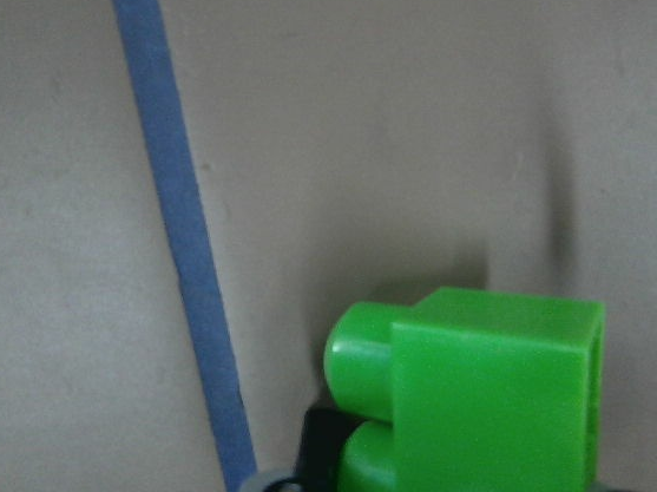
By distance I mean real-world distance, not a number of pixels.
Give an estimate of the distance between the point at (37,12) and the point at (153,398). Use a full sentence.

The Euclidean distance from the point at (37,12) to the point at (153,398) measures 4.0 inches.

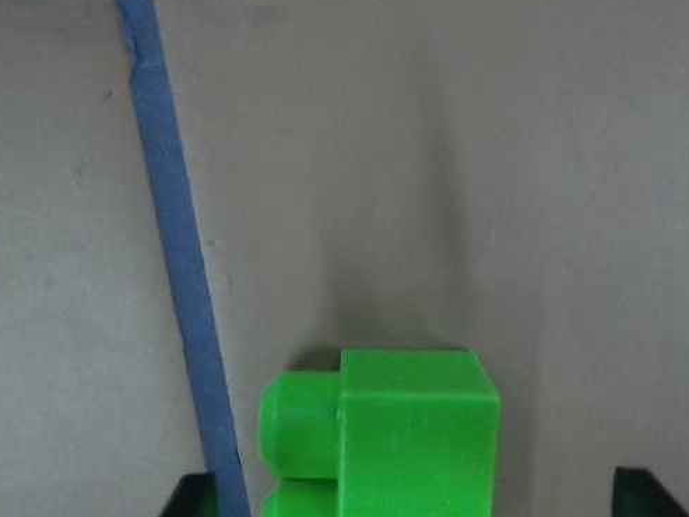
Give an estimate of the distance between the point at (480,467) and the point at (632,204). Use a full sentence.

The Euclidean distance from the point at (480,467) to the point at (632,204) measures 3.2 inches.

